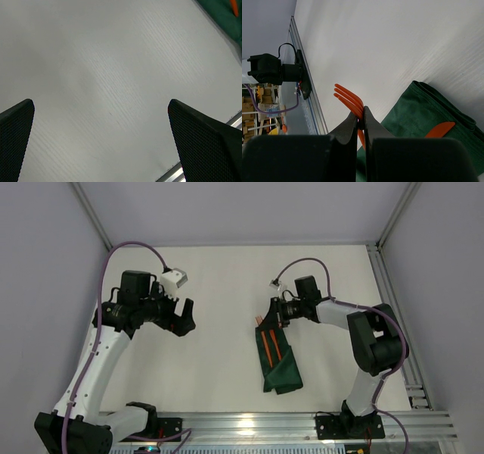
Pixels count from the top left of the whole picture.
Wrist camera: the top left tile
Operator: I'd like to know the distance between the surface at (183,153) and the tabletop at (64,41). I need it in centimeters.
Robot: The surface at (183,153) and the tabletop at (64,41) are 26.0cm apart.
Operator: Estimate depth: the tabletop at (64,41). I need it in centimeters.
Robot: From where the picture was taken, the tabletop at (64,41) is about 33.5cm away.
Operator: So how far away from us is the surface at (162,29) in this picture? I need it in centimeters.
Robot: In this image, the depth of the surface at (162,29) is roughly 36.6cm.
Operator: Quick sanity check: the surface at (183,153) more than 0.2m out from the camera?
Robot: No.
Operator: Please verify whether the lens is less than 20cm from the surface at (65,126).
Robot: No.
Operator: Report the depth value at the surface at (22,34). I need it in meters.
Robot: The surface at (22,34) has a depth from the camera of 0.320m.
